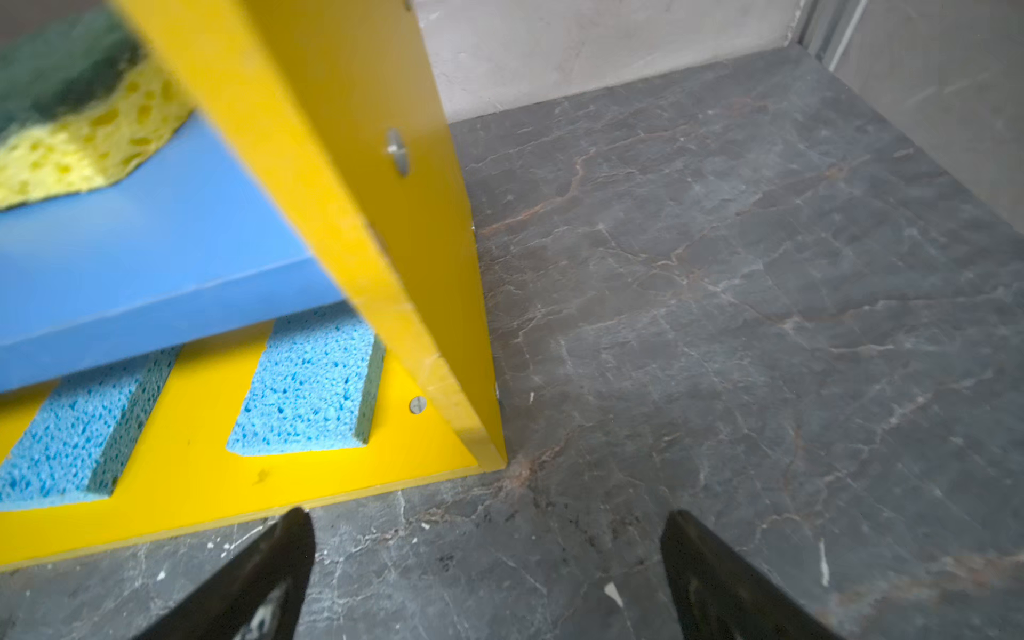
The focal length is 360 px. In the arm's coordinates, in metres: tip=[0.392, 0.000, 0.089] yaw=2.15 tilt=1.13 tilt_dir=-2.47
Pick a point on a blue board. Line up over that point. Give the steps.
Blue board: pixel (151, 263)
Going straight down, the gripper lands at: (531, 560)
Gap right in the picture ≈ -0.061 m
Gap up in the picture ≈ 0.038 m
Picture right, in the arm's axes = (cos(yaw), sin(yaw)) = (cos(2.15), sin(2.15)) = (-0.547, 0.837)
Picture up, in the arm's axes = (-sin(yaw), cos(yaw)) = (-0.837, -0.547)
Move = gap right × picture right + gap up × picture up = -0.061 × (-0.547, 0.837) + 0.038 × (-0.837, -0.547) = (0.002, -0.072) m
New position = tip + move = (0.392, 0.000) + (0.002, -0.072) = (0.394, -0.072) m
Length of the move = √(0.002² + (-0.072)²) = 0.072 m
Already lined up (within 0.02 m)? 0.072 ≥ 0.02, so no
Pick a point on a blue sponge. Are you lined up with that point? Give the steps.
Blue sponge: pixel (307, 407)
Going straight down, the gripper lands at: (531, 560)
Gap right in the picture ≈ -0.112 m
Gap up in the picture ≈ 0.064 m
Picture right, in the arm's axes = (cos(yaw), sin(yaw)) = (cos(2.15), sin(2.15)) = (-0.547, 0.837)
Picture up, in the arm's axes = (-sin(yaw), cos(yaw)) = (-0.837, -0.547)
Move = gap right × picture right + gap up × picture up = -0.112 × (-0.547, 0.837) + 0.064 × (-0.837, -0.547) = (0.008, -0.129) m
New position = tip + move = (0.392, 0.000) + (0.008, -0.129) = (0.400, -0.129) m
Length of the move = √(0.008² + (-0.129)²) = 0.129 m
Lined up (within 0.02 m)? 0.129 ≥ 0.02, so no
